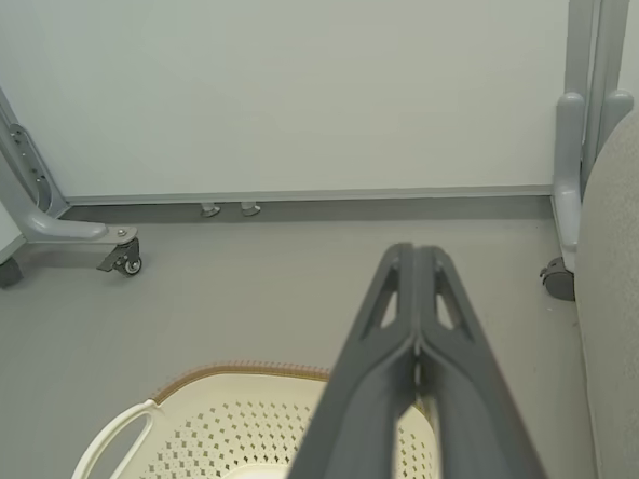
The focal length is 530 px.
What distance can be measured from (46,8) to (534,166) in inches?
32.03

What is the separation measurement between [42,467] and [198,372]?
1.000 feet

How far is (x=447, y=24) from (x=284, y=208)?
49.3 cm

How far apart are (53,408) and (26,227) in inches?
14.19

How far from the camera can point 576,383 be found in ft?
1.987

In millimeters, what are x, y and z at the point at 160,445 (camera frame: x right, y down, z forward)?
(-150, 196, 537)

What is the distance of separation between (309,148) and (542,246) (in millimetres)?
419

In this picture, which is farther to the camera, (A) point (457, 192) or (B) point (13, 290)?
(B) point (13, 290)

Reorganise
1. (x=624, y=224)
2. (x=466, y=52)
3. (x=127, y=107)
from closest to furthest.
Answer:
(x=624, y=224)
(x=466, y=52)
(x=127, y=107)

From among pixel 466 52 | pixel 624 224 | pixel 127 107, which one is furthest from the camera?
pixel 127 107

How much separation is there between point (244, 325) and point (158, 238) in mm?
347

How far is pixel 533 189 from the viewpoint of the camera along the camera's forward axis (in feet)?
2.744

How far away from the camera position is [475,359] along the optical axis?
75 millimetres

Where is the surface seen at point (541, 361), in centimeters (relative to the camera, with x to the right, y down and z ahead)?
(27.9, 15.6, 64.3)

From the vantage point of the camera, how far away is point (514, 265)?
79.3 centimetres

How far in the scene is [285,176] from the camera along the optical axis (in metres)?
0.949

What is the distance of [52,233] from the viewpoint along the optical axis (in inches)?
38.71

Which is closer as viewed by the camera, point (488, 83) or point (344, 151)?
point (488, 83)

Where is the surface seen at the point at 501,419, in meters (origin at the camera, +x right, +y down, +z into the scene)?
(0.023, 0.023, 0.065)

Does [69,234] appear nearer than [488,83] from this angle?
No

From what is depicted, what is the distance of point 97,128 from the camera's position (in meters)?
0.990

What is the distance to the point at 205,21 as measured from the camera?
0.815m

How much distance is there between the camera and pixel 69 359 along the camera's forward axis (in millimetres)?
849
